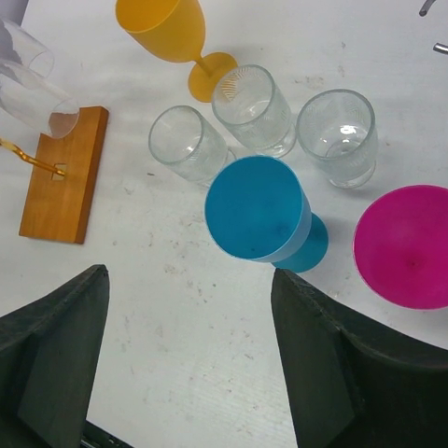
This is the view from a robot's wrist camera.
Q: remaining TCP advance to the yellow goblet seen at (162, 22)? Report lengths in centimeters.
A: Approx. 33 centimeters.
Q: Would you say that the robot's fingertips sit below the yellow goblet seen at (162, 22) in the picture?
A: Yes.
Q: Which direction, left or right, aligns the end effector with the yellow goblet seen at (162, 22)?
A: Hmm, left.
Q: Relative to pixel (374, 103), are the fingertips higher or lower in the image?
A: In the image, the fingertips appear lower than pixel (374, 103).
